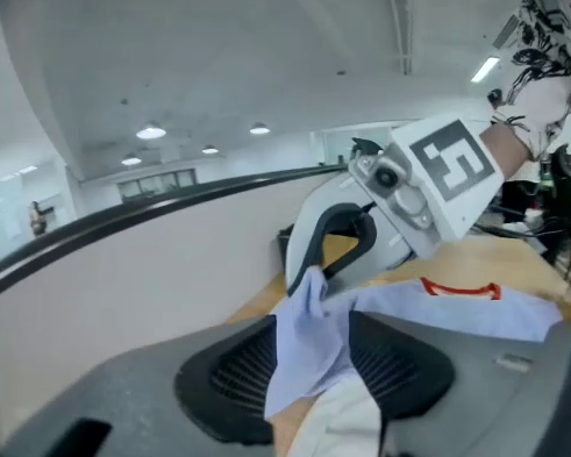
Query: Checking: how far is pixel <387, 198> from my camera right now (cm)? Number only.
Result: 12.4
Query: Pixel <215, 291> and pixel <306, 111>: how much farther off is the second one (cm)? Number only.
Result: 421.3
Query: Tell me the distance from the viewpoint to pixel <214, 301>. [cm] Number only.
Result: 32.1
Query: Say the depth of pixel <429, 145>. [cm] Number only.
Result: 9.3
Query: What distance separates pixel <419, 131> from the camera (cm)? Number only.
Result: 9.6
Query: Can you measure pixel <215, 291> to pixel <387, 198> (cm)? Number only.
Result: 32.9
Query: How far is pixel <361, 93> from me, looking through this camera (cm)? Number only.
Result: 379.2
